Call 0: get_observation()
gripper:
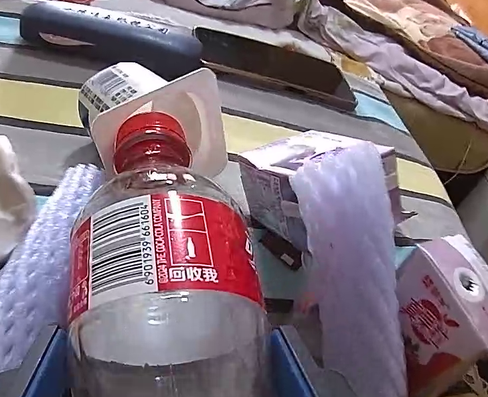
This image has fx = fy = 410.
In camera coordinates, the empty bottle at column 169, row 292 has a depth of 99 millimetres.
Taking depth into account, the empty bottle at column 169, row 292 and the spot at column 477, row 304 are 112 millimetres apart.
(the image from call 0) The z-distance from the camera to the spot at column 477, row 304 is 132 millimetres.
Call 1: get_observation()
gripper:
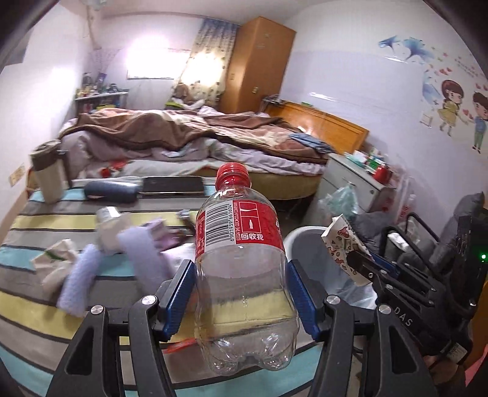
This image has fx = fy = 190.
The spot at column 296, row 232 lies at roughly 384 millimetres from the camera.
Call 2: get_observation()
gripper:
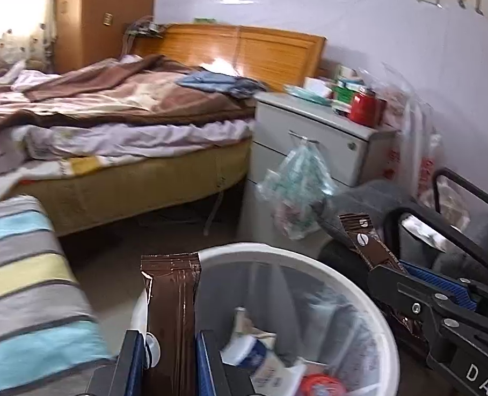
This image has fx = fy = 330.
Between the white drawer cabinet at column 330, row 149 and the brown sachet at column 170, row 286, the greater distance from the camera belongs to the white drawer cabinet.
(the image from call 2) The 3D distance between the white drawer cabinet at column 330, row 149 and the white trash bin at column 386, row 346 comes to 686 millimetres.
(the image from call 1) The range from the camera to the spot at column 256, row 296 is 90 millimetres.
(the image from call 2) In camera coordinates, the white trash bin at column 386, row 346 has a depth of 266 millimetres.
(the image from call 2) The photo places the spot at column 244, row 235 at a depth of 1216 millimetres.
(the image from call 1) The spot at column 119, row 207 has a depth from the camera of 328 millimetres.
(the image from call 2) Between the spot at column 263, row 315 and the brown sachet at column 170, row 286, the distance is 278 millimetres.
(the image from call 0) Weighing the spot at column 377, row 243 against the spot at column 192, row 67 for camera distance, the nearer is the spot at column 377, row 243.
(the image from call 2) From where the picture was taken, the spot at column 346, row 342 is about 325 millimetres away.
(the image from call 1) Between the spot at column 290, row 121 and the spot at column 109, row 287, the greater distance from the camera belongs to the spot at column 290, row 121.
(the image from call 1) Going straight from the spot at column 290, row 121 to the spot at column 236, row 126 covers 660 millimetres.
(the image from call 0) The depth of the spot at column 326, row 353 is 130 millimetres.
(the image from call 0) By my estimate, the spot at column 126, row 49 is 284 millimetres from the camera.
